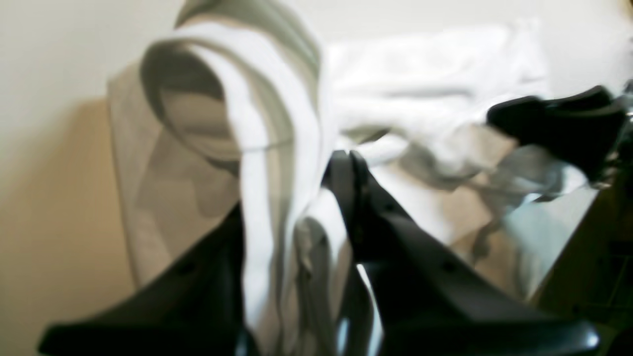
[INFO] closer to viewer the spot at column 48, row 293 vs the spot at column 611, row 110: the spot at column 48, row 293
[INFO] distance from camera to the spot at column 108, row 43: 18.2 cm
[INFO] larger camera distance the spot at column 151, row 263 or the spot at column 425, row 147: the spot at column 425, row 147
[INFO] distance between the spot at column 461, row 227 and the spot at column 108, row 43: 33.7 cm
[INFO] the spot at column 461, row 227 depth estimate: 27.7 cm
